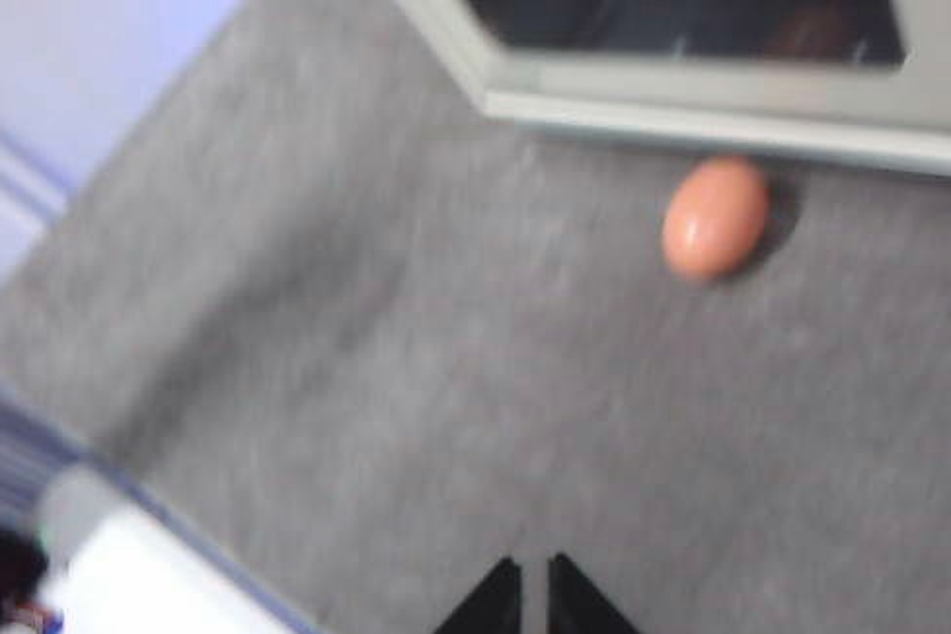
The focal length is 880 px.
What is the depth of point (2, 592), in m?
0.483
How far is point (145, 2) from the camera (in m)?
1.413
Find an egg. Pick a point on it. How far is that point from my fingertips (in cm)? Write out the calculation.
Where the fingertips would meet: at (536, 583), depth ≈ 12.3 cm
Egg: at (720, 207), depth ≈ 38.6 cm
Forward = object depth − fingertip depth = 38.6 − 12.3 = 26.3 cm
Right of the fingertips ≈ 8.3 cm
Down from the fingertips ≈ -10.2 cm
Distance = √(forward² + right² + down²) = √(26.3² + 8.3² + (-10.2)²) = 29.4 cm
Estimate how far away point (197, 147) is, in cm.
73.2
